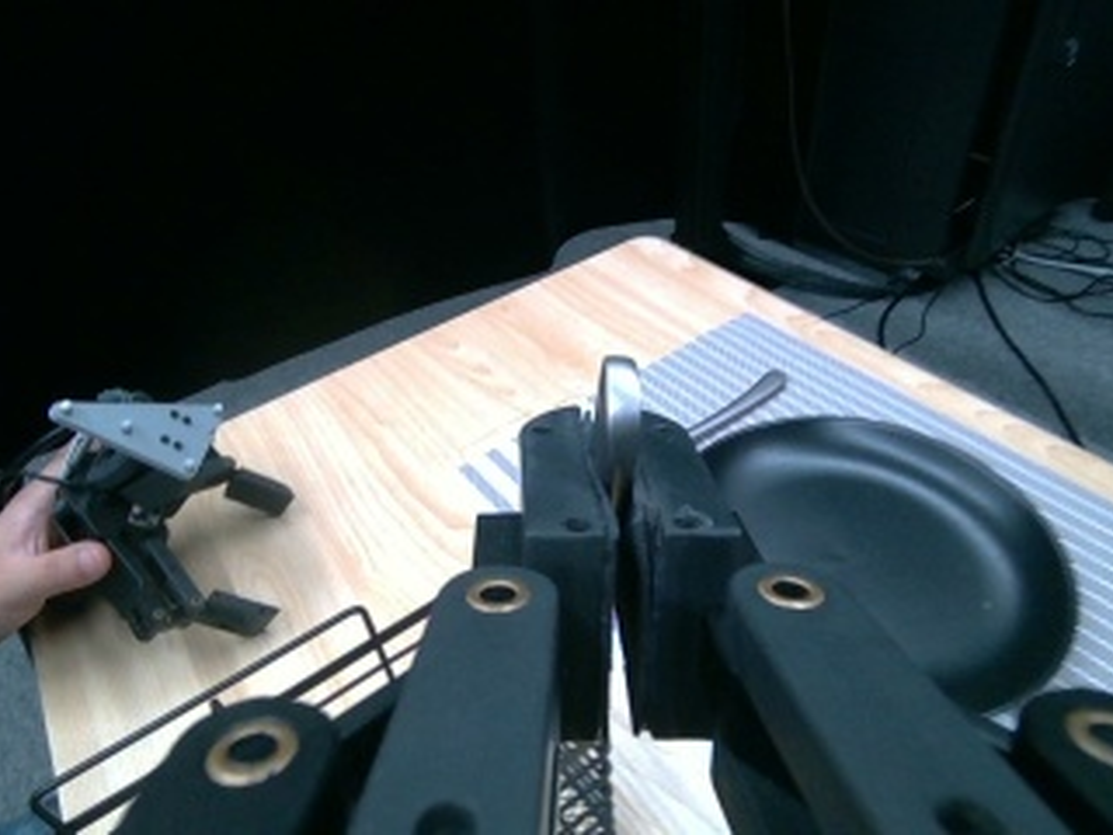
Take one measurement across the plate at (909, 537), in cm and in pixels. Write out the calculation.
Actual size ≈ 19.7 cm
Edge pixels: (765, 426), (1067, 656)
Apparent size = √((1067 - 765)² + (656 - 426)²) = 380 px
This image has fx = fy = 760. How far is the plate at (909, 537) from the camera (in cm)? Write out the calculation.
Distance = focal length · actual size / apparent size = 760 · 19.7 / 380 = 39.4 cm
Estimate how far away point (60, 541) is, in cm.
41.0
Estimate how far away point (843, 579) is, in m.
0.414
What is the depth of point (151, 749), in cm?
38.7
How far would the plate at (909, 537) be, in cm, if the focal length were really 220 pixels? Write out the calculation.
Distance = focal length · actual size / apparent size = 220 · 19.7 / 380 = 11.4 cm
